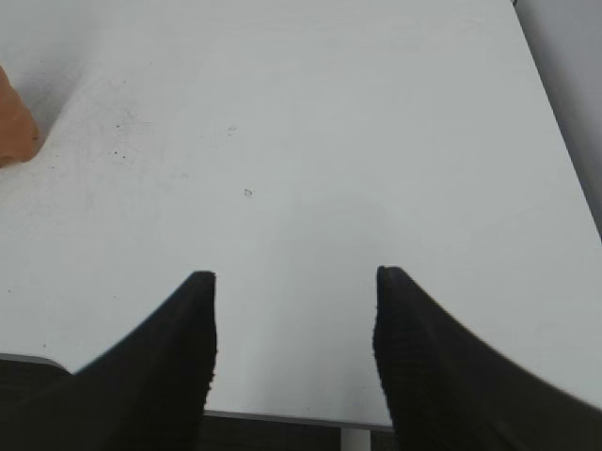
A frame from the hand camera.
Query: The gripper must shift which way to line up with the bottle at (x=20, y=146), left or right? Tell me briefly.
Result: Looks like left.
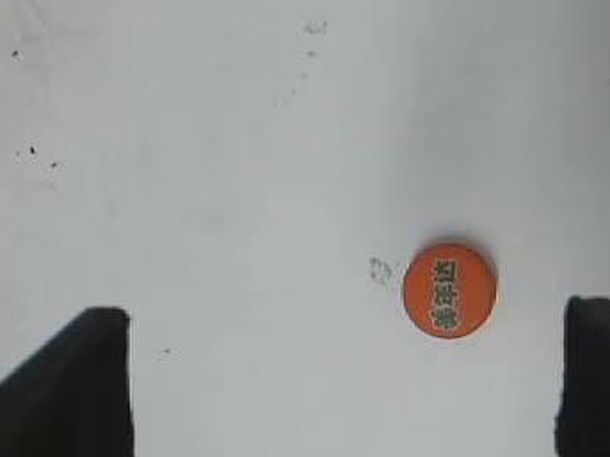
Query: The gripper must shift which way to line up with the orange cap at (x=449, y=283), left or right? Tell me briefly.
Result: Looks like right.
